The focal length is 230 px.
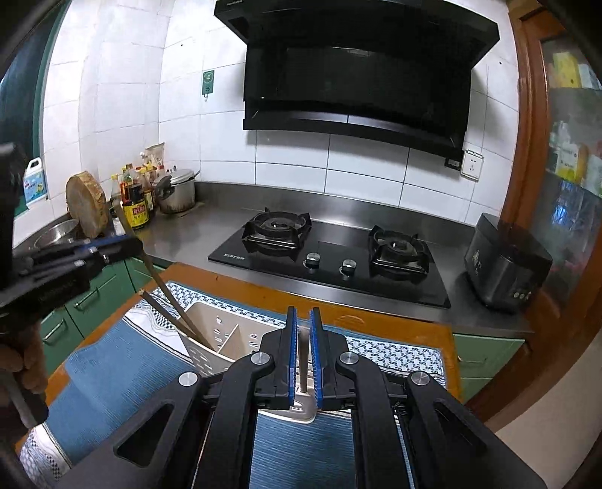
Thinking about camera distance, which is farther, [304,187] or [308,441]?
[304,187]

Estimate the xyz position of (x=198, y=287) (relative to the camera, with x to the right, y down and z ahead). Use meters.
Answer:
(-0.256, 0.081, 0.543)

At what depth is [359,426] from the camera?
4.8cm

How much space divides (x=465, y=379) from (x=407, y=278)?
457 millimetres

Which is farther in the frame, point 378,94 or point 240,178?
point 240,178

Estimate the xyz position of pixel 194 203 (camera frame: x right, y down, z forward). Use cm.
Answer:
(-53.3, -26.5, 107.0)

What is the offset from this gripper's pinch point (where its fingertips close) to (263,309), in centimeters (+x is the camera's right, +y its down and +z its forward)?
(-8.1, 8.0, 36.6)

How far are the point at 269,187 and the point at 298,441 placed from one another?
95.5 cm

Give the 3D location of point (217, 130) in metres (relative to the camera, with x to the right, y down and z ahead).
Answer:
(-0.398, -0.605, 0.949)

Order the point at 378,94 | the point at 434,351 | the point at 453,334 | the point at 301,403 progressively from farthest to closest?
the point at 378,94
the point at 453,334
the point at 434,351
the point at 301,403

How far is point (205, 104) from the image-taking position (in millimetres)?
891

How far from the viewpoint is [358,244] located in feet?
2.730

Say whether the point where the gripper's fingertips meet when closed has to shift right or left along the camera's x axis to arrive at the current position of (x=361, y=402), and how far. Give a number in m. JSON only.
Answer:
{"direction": "right", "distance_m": 0.017}

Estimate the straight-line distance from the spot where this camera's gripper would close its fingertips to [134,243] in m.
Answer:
0.148

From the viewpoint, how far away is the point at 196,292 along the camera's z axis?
505mm

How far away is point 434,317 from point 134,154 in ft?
4.802

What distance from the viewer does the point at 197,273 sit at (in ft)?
1.964

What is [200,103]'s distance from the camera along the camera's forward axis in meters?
0.892

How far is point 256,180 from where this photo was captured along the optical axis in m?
1.030

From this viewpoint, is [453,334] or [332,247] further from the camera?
[332,247]

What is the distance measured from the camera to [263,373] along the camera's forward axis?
7.3 centimetres

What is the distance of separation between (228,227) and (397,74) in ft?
2.902

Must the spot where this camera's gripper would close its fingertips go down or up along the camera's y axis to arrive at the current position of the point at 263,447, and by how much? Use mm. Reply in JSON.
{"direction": "down", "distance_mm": 229}

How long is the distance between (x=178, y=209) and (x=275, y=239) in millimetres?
565

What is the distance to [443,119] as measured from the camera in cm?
61.5

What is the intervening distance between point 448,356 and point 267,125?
0.980 meters

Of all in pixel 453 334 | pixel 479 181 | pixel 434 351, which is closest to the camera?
pixel 434 351
